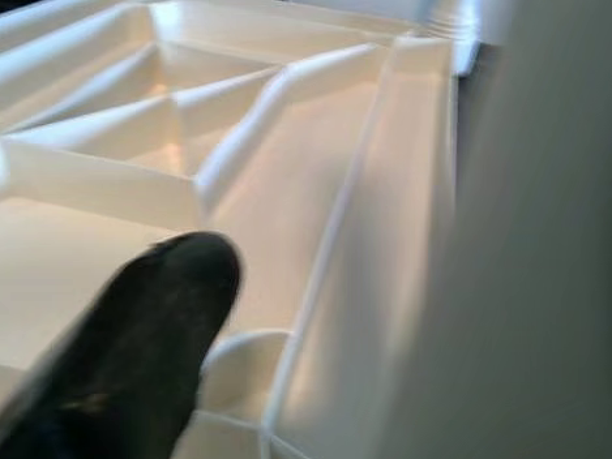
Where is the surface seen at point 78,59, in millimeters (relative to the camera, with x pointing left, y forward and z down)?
(168, 397, -127)

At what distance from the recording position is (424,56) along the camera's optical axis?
0.436 meters

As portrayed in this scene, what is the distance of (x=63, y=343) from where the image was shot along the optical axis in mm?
69

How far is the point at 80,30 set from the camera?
0.411 meters

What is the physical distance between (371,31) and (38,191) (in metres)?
0.301

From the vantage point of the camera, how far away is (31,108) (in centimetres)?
33.4

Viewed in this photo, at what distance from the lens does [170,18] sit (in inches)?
17.89

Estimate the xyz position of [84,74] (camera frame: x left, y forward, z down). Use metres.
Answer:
(0.160, 0.387, -0.112)

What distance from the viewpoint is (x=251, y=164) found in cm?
29.8

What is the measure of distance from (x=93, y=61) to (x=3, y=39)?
58 millimetres

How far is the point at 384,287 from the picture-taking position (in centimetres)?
21.4

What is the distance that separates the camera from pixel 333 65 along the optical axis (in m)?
0.402

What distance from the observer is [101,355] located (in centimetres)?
6.5

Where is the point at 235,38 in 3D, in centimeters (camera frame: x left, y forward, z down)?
(6.1, 45.3, -16.6)

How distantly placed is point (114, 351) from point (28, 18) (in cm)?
42.4
